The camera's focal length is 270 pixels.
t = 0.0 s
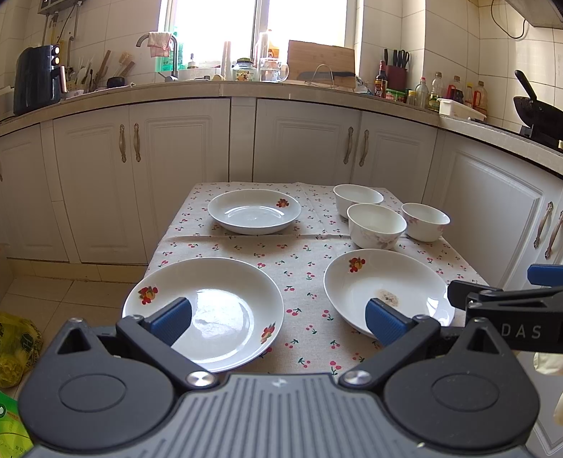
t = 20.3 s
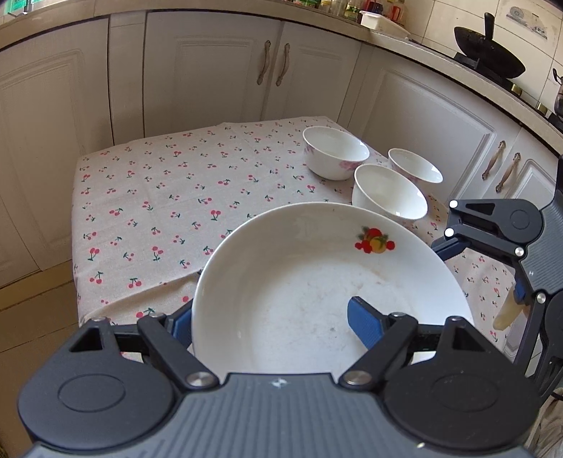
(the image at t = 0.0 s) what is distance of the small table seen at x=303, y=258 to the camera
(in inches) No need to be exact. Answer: 17
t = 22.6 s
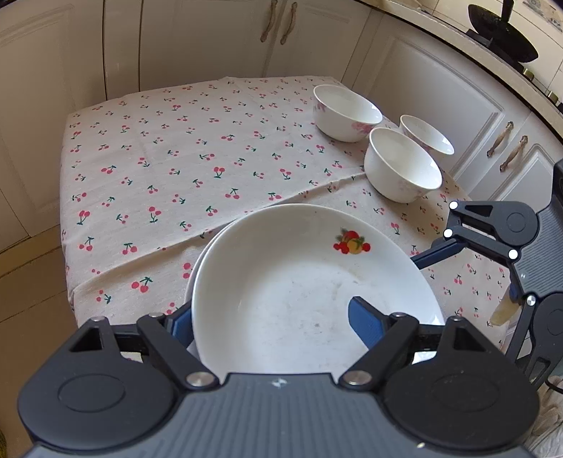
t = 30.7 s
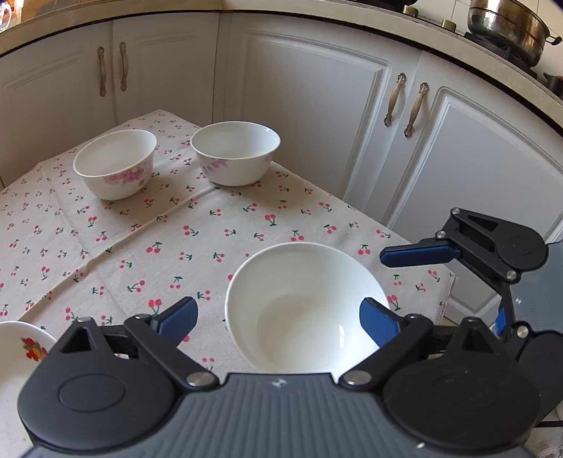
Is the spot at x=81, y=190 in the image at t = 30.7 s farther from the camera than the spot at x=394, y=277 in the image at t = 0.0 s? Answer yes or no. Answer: no
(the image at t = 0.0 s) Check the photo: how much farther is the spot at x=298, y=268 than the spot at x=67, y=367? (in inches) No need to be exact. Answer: 14
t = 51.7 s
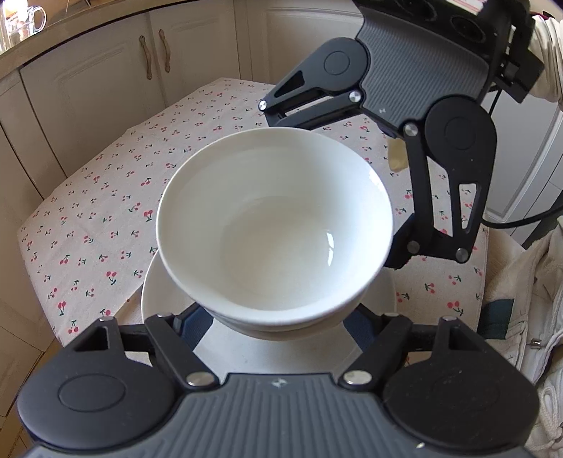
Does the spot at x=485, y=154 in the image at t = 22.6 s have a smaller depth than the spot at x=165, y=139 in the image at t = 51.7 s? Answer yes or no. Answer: no
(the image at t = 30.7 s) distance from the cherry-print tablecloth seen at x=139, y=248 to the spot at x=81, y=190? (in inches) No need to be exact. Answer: 6
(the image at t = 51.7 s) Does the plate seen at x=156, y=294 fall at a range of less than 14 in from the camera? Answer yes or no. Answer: yes
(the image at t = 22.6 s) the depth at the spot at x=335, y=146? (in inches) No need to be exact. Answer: 14
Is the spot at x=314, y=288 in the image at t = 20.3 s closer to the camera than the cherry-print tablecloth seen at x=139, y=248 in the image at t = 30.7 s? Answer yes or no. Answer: yes
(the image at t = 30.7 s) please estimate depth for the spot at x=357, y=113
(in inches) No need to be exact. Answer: 24
